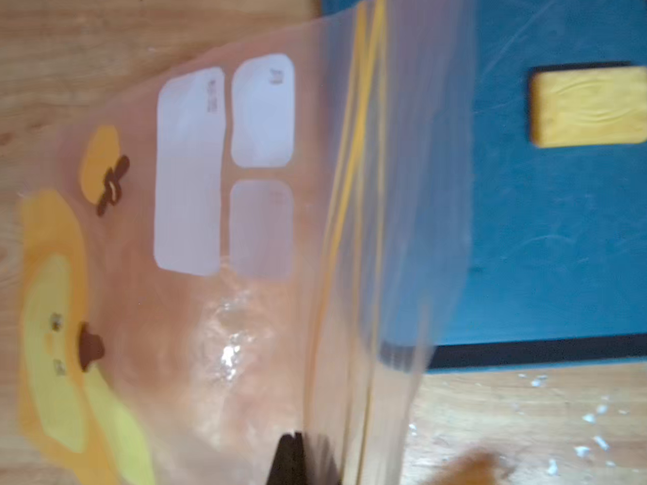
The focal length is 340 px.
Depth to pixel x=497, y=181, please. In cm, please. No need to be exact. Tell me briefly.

It's about 19 cm away.

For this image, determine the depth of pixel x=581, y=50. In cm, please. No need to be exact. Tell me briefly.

Looks like 19 cm.

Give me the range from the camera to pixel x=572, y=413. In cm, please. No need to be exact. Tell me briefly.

19 cm from the camera.

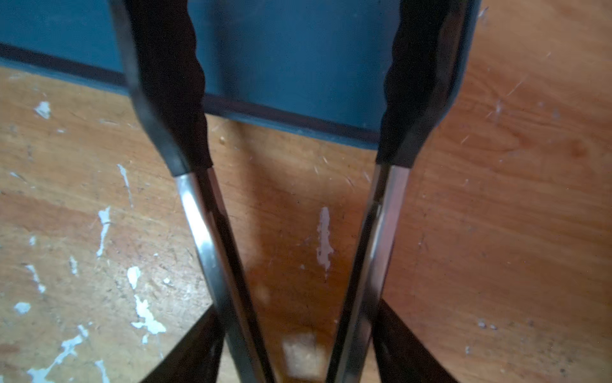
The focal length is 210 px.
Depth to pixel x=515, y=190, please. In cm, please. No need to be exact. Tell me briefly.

It's about 11 cm away.

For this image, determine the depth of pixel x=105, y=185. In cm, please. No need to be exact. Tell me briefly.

Looks like 10 cm.

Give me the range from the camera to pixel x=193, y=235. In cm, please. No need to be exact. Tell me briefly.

7 cm from the camera.

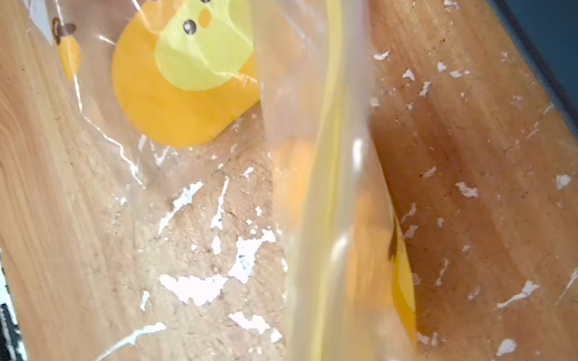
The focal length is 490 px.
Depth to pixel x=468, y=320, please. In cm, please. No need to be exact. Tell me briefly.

It's about 24 cm away.

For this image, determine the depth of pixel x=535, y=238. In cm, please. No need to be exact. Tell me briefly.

Looks like 24 cm.

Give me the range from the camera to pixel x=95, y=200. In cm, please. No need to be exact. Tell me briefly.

30 cm from the camera.

